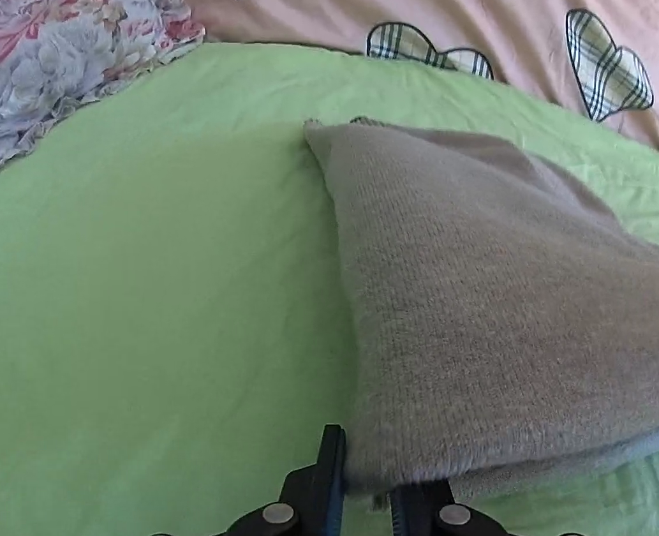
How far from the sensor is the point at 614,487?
135mm

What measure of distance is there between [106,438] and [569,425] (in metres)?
0.171

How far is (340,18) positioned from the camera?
19.95 inches

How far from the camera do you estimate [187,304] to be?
0.195m

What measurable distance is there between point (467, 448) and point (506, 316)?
0.176 ft

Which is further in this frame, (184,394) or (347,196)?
(347,196)

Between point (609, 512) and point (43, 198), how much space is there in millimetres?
427

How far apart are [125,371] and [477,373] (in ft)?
0.486

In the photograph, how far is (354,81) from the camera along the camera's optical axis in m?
0.467

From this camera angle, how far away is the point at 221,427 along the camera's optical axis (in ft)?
0.478

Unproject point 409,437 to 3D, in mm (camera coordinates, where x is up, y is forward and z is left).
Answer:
(-43, 94, -20)

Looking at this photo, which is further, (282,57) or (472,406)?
(282,57)

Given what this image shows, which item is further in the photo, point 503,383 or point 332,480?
point 503,383

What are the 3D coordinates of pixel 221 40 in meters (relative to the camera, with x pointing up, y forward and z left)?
(0.363, 0.535, 0.174)

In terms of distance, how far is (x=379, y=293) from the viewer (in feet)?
0.474

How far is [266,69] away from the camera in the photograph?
0.459 metres

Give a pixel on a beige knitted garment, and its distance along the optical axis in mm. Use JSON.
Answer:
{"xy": [501, 318], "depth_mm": 126}

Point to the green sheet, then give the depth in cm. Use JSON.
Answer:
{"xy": [118, 324], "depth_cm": 18.0}

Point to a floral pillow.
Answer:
[29,56]

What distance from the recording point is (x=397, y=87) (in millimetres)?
477
